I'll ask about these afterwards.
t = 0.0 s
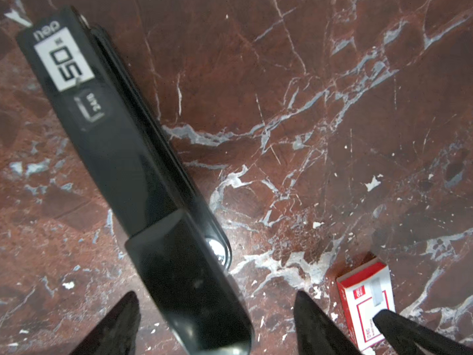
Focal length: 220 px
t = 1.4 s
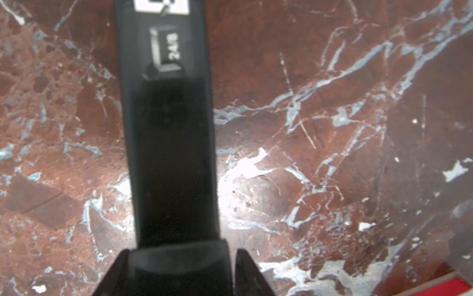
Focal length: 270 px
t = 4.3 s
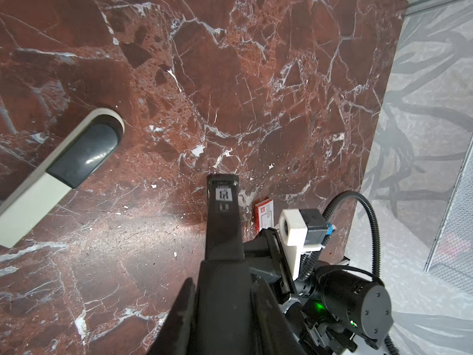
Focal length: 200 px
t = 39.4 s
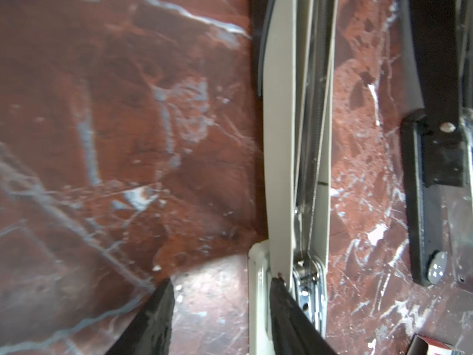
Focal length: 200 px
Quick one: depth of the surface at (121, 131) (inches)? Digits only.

3.0

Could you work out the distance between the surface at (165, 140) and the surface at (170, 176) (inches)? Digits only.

0.6

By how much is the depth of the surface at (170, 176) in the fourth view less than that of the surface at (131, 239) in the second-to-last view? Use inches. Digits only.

7.0

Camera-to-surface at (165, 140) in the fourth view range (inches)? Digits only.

3.3

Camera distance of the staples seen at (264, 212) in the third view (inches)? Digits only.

15.5

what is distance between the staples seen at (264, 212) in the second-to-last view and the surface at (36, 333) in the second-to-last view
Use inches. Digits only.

14.0

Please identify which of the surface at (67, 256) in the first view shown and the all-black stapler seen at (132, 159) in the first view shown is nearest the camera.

all-black stapler seen at (132, 159) in the first view shown

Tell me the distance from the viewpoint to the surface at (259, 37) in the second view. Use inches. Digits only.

4.3

